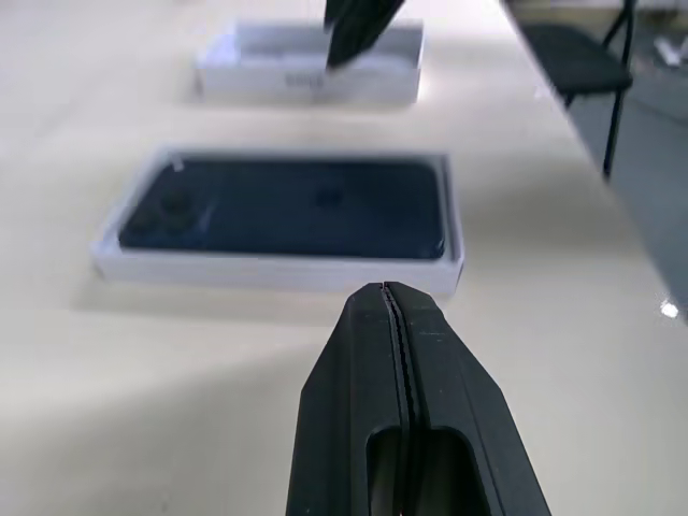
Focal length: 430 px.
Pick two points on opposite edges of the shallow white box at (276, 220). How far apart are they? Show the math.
Real size ≈ 17.1 cm
Edge pixels: (109, 219), (459, 222)
Size in pixels = √((459 − 109)² + (222 − 219)²) = 350 px
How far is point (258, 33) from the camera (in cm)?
36.1
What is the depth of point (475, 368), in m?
0.068
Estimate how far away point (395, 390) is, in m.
0.063
